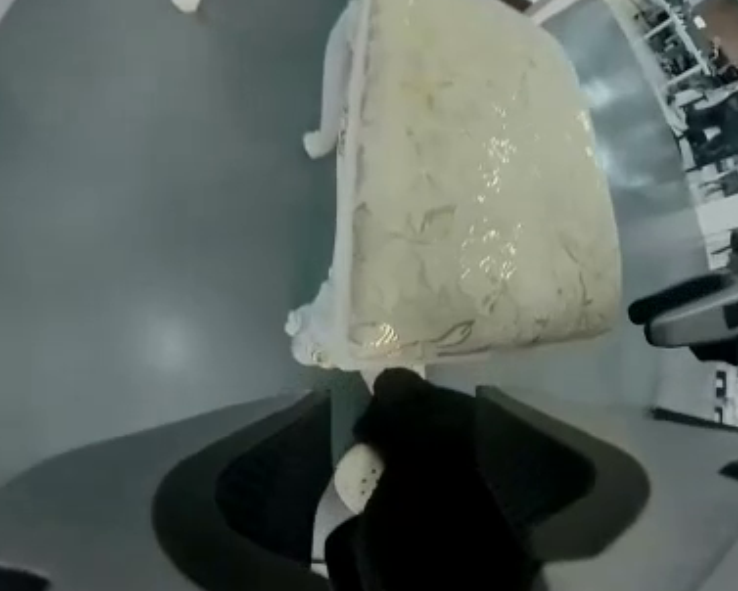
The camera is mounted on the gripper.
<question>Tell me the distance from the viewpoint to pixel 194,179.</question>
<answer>Somewhere near 48.1 centimeters.</answer>
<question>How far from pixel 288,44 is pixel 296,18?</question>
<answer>Approximately 10.9 centimeters.</answer>
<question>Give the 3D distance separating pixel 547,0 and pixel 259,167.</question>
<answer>They're about 93.4 centimeters apart.</answer>
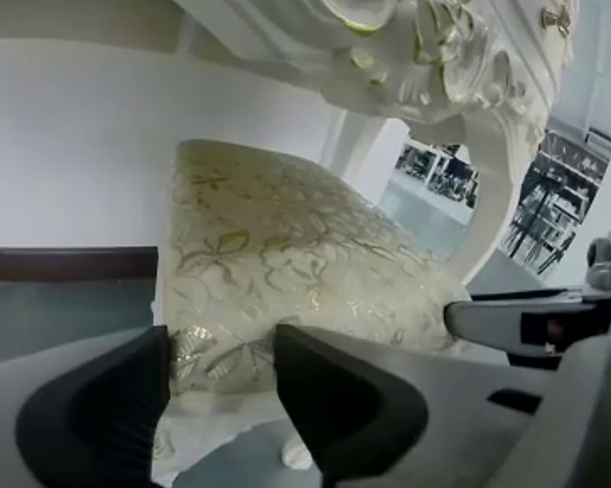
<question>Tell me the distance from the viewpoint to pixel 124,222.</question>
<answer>Somewhere near 46.3 centimeters.</answer>
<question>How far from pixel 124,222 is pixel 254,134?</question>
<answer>Approximately 36.4 centimeters.</answer>
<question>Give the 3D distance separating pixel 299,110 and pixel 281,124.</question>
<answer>They're about 5.8 centimeters apart.</answer>
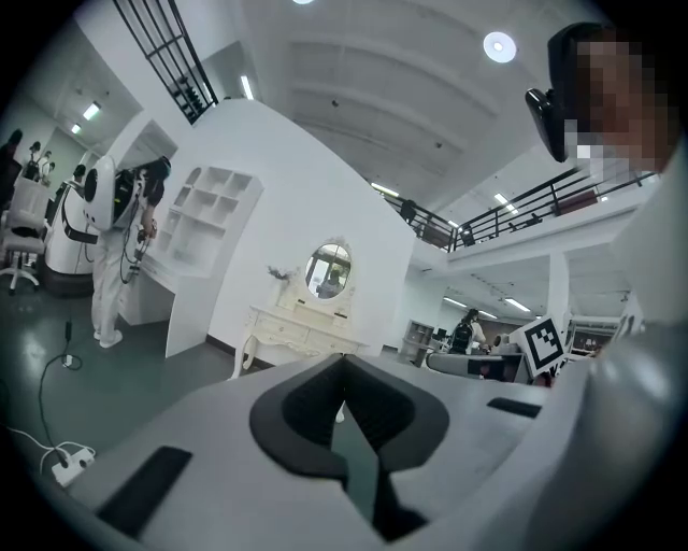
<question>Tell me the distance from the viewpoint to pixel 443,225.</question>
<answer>Somewhere near 398.1 centimeters.</answer>
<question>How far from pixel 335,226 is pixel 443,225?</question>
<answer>Approximately 373.9 centimeters.</answer>
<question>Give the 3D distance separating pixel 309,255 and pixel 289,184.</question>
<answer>They're about 91.4 centimeters apart.</answer>
